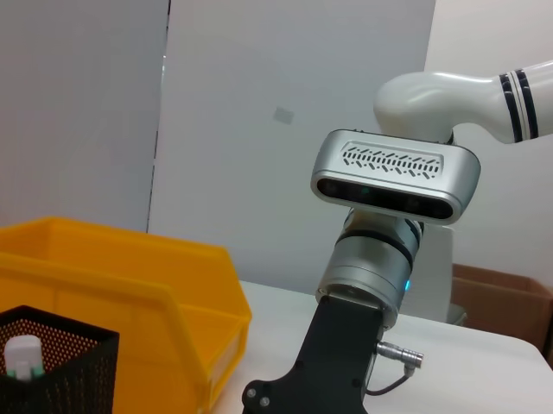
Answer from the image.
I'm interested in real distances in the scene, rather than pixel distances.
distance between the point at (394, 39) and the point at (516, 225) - 219 centimetres
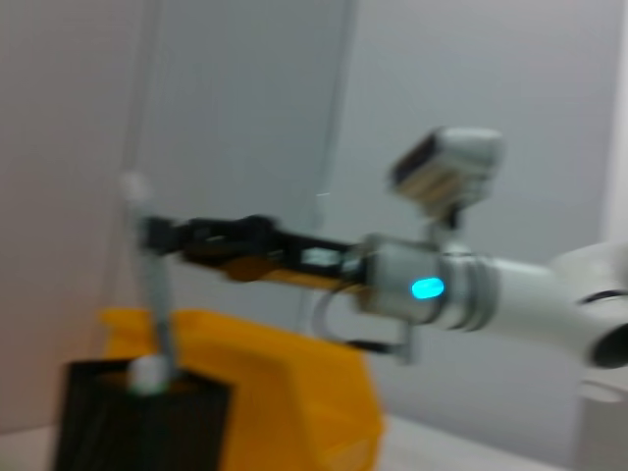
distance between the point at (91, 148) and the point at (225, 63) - 21 centimetres
